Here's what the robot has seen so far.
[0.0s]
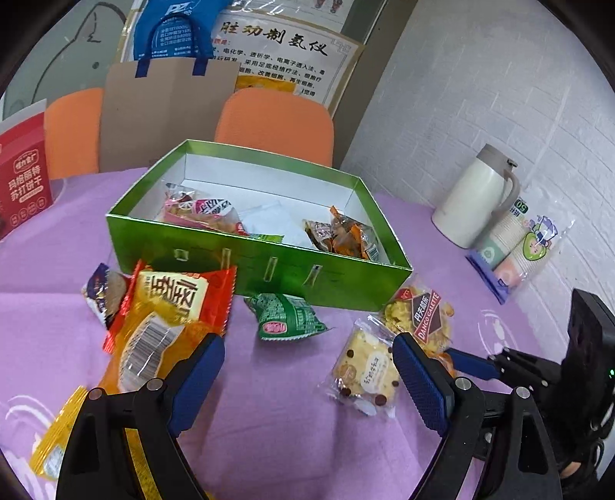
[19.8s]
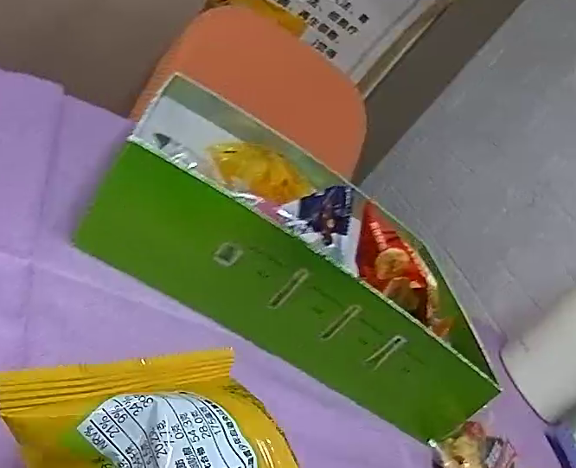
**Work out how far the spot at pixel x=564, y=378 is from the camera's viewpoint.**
The spot at pixel x=564, y=378 sits about 63.0 cm away.

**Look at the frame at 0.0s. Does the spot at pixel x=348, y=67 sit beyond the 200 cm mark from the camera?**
Nope.

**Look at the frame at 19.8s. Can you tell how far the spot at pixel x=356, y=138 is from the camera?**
Depth: 87.5 cm.

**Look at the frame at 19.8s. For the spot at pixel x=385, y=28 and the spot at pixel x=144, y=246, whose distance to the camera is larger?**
Probably the spot at pixel x=385, y=28.

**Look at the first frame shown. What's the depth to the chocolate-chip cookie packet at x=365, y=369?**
I'd say 18.2 cm.

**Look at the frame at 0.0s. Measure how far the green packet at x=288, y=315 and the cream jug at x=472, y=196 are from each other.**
Close to 50.1 cm.

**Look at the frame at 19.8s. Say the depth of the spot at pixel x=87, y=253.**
About 26.5 cm.

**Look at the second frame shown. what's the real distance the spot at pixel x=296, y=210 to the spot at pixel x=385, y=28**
Straight line: 91.2 cm.

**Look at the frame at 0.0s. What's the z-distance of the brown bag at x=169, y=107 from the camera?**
Roughly 47.1 cm from the viewpoint.

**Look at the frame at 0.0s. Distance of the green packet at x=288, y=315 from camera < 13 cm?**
Nope.

